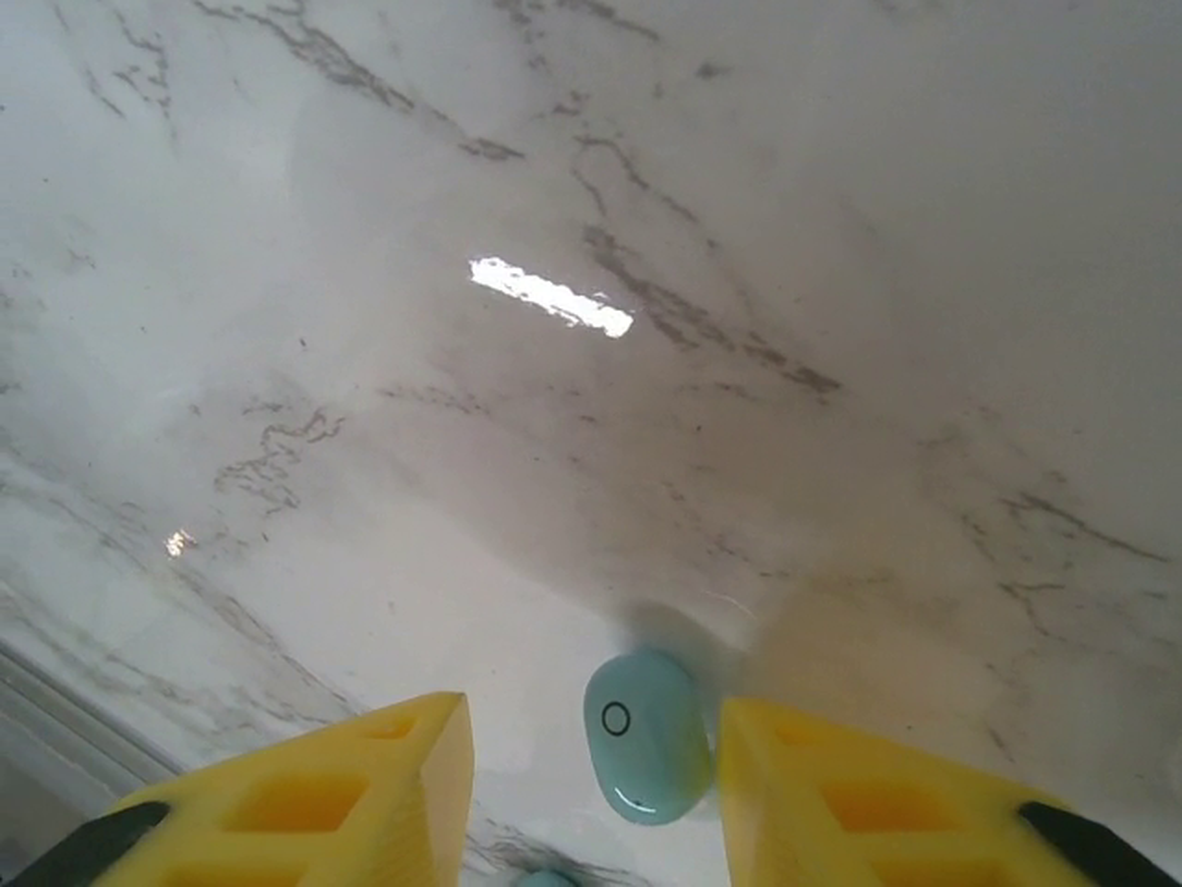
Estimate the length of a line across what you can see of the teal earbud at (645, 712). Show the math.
Real size ≈ 2.4 cm
Edges: (635, 648), (665, 825)
Size in the image = sqrt((665 - 635)^2 + (825 - 648)^2) = 180 px
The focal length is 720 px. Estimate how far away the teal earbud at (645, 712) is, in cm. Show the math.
Distance from the camera = focal length * real size / size in the image = 720 * 2.4 / 180 = 9.6 cm
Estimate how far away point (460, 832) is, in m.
0.09
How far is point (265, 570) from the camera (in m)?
0.14
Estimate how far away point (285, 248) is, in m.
0.09
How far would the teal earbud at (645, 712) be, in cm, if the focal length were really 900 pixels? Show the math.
Distance from the camera = focal length * real size / size in the image = 900 * 2.4 / 180 = 12.0 cm
